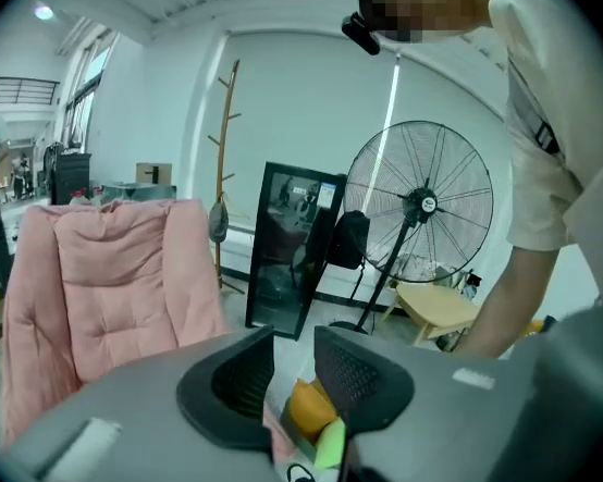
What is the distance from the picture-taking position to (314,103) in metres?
1.199

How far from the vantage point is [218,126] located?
1285mm

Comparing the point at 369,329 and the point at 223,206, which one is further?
the point at 369,329

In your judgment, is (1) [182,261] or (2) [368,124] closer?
(1) [182,261]

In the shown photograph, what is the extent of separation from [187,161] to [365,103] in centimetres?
172.4

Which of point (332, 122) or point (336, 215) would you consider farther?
point (332, 122)

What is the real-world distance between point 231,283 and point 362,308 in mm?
1318

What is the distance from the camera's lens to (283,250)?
33.21 inches

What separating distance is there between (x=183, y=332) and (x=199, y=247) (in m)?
0.256

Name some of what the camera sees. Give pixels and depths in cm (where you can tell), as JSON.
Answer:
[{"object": "wooden stool", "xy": [438, 307], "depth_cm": 96.1}, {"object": "mirror", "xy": [292, 248]}]

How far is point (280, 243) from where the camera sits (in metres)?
0.832

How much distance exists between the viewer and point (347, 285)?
4.788 feet

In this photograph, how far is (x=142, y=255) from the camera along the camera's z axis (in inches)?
14.60

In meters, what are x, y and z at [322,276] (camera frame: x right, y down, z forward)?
(0.193, 0.322, 1.451)

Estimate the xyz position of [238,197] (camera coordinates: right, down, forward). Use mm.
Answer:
(-591, -420, 1477)

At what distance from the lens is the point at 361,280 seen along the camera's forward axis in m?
1.437

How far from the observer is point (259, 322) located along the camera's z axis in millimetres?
999

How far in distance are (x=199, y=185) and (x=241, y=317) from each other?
1.334 m
